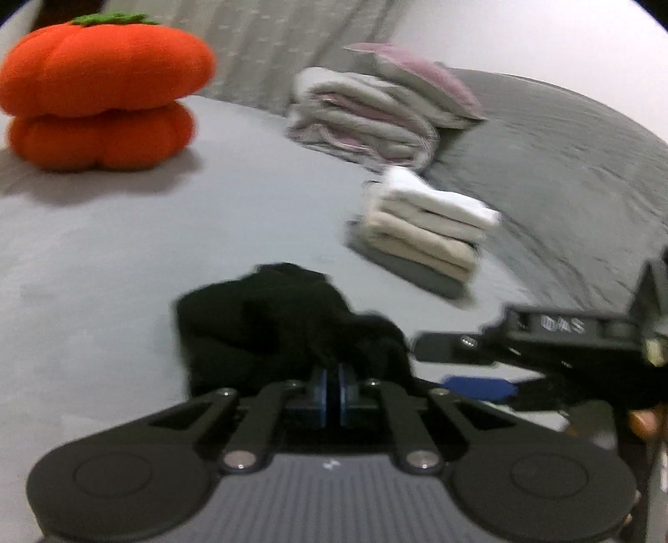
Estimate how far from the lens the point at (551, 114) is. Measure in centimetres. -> 65.7
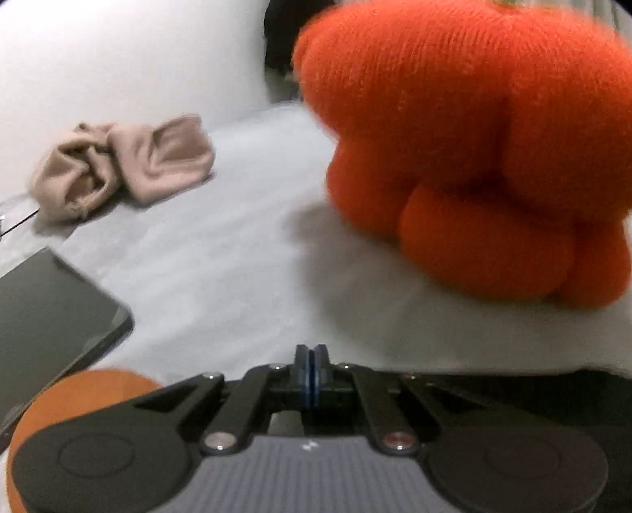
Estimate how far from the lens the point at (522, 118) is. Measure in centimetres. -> 9.2
